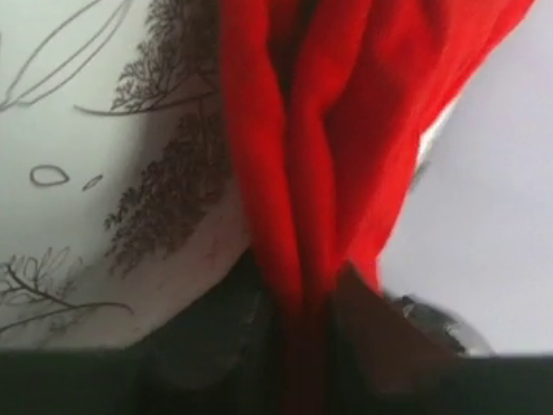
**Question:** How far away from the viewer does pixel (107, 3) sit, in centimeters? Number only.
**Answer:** 7.3

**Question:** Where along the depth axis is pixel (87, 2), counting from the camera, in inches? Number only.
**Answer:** 2.8

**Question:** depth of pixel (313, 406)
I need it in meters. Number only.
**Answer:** 0.115

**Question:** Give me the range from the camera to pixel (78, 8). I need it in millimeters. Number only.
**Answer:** 69

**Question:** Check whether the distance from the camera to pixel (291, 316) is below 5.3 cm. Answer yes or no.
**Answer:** No

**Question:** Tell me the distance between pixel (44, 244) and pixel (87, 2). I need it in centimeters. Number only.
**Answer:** 4.0

